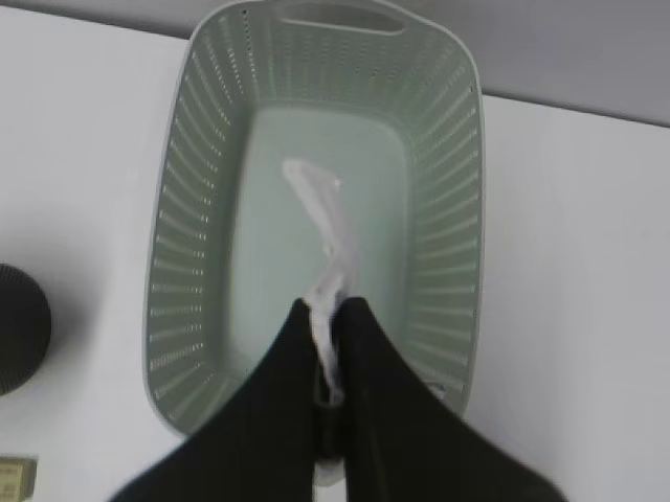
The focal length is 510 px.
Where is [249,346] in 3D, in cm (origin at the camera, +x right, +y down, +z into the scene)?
(-5.2, 6.9, 30.7)

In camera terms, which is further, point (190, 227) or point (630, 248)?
point (630, 248)

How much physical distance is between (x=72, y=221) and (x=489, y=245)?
0.255 m

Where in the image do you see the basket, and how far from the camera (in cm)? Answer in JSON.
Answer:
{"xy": [168, 240], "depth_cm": 25.2}

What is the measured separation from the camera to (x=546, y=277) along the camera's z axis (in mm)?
328

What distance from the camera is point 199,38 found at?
253mm

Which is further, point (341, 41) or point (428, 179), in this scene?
point (428, 179)

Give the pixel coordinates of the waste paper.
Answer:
(324,221)

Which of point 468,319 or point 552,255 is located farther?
point 552,255

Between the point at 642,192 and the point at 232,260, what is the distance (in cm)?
27.1

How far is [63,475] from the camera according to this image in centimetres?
28.4

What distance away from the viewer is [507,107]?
0.347m

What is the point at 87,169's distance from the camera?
1.024 feet

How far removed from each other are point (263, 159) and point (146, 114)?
0.254ft

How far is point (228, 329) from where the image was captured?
30.7cm

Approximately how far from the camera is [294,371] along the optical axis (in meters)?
0.086

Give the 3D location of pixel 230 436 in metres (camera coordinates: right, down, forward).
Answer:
(-0.014, 0.027, 0.068)

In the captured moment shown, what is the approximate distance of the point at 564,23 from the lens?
286 mm

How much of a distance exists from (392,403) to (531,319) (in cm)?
27.2
